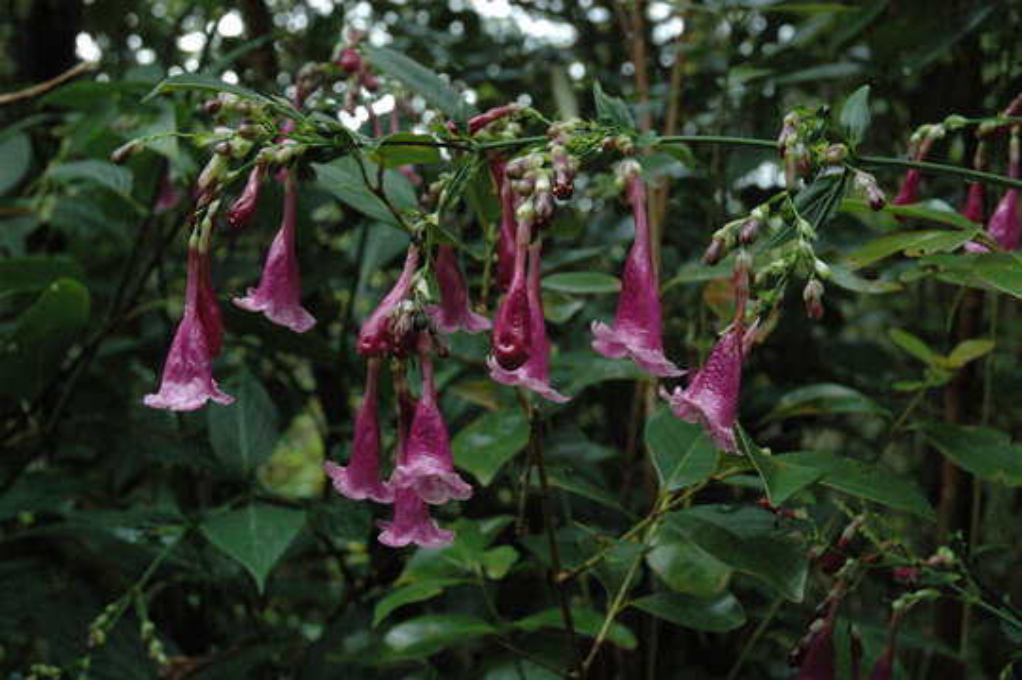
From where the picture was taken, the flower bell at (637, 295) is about 30.1 centimeters away.
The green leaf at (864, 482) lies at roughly 30.2 centimeters from the camera.
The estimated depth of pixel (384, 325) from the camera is 27.9 centimeters.
